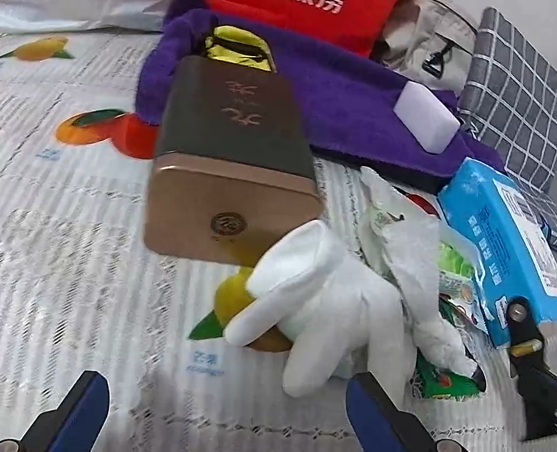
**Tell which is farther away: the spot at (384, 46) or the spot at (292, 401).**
The spot at (384, 46) lies farther out.

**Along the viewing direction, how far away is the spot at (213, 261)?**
I'd estimate 19.2 cm.

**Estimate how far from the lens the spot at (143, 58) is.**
Looks like 31.8 cm.

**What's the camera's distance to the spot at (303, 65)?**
It's about 40.8 cm away.

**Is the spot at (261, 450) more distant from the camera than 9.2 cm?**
Yes.

